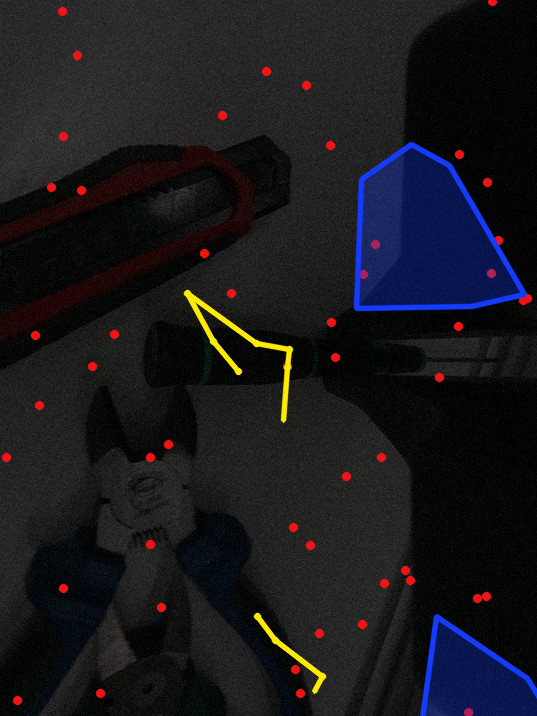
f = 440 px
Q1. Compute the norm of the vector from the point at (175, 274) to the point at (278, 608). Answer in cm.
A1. Approximately 11.4 cm

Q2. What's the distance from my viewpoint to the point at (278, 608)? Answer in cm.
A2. Approximately 14.6 cm

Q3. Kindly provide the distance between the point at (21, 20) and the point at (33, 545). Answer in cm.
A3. Approximately 12.9 cm

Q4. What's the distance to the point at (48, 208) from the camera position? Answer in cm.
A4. Approximately 9.6 cm

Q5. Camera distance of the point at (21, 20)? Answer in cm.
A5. Approximately 10.4 cm

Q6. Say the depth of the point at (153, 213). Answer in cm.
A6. Approximately 10.7 cm

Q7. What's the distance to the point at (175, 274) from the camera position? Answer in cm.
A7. Approximately 11.1 cm

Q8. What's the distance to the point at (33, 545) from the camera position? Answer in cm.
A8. Approximately 11.2 cm

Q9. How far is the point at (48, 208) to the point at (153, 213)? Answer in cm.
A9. Approximately 2.3 cm

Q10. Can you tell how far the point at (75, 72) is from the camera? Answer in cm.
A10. Approximately 11.0 cm

